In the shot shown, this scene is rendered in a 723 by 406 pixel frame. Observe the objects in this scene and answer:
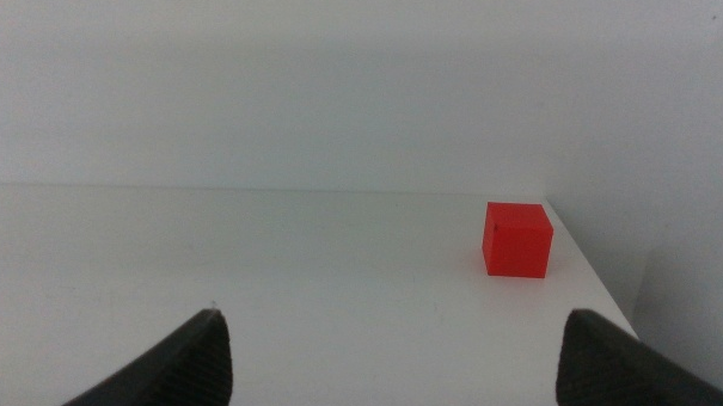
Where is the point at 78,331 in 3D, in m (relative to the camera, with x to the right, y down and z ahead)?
(-0.210, 0.095, 0.405)

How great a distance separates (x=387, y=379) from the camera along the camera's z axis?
1.211ft

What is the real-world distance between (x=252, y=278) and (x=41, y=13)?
1.190 ft

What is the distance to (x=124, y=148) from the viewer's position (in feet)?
2.07

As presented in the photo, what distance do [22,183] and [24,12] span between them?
0.20 metres

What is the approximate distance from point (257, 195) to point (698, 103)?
0.50 m

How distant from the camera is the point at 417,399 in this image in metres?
0.35

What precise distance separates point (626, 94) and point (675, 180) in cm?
12.4

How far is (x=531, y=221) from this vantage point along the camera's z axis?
1.588 feet

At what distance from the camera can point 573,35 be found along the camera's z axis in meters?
0.57

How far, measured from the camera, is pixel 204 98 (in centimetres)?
60.0

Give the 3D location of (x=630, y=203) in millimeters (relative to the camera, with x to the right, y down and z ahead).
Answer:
(324, 1, 652)

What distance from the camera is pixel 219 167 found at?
0.64 metres

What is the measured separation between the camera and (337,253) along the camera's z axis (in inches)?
20.28

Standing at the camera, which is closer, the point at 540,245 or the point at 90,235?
the point at 540,245

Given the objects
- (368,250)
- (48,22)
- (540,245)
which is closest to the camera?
(540,245)

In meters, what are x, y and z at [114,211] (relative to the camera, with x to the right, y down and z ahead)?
(-0.258, 0.009, 0.570)

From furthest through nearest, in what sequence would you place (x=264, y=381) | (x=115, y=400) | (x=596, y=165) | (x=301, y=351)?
(x=596, y=165) > (x=301, y=351) > (x=264, y=381) > (x=115, y=400)

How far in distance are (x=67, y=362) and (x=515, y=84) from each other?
0.49m

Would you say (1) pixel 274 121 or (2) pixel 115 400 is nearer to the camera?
(2) pixel 115 400

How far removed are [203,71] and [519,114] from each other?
0.35 meters

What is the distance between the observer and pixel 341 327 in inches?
16.44

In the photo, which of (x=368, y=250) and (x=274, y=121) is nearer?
(x=368, y=250)
